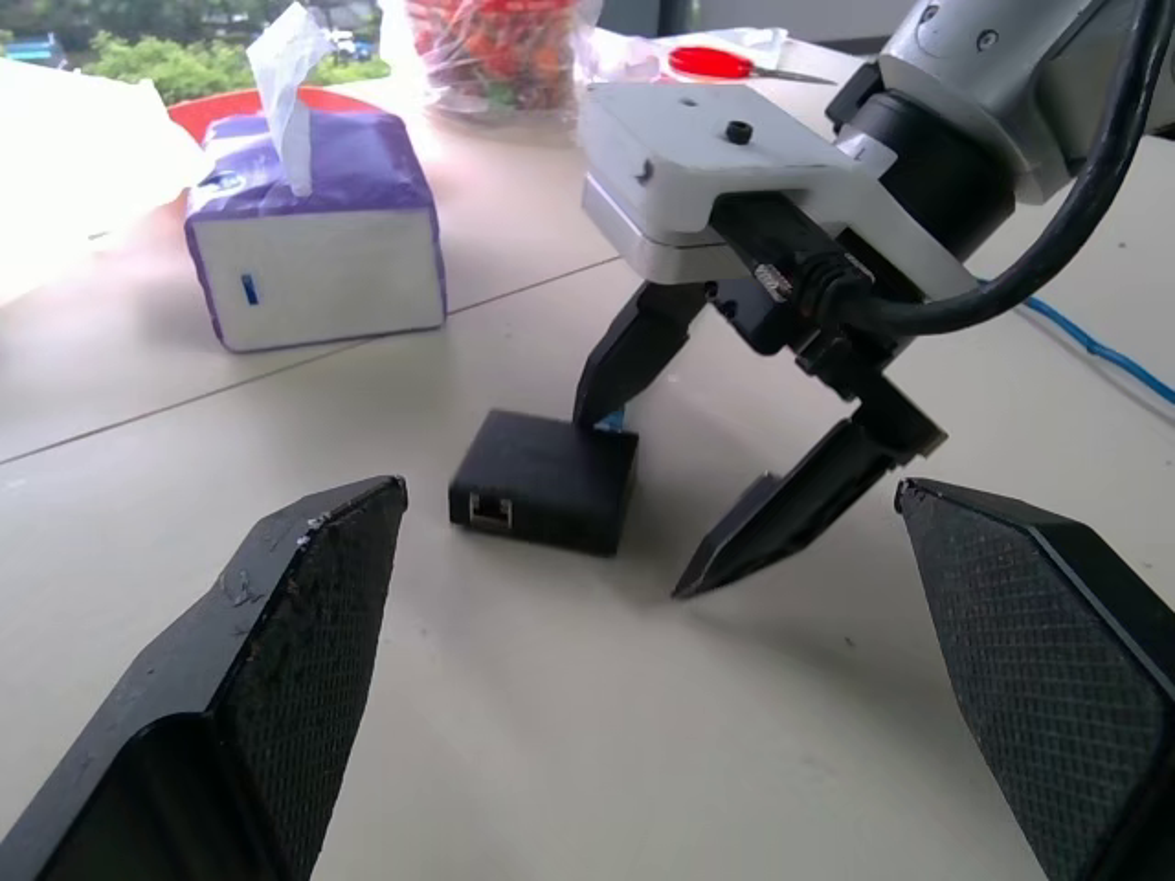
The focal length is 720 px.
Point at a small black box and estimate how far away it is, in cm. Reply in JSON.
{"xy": [544, 481], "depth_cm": 22.6}
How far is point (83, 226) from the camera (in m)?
0.317
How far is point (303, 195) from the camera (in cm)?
27.0
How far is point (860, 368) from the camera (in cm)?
16.1
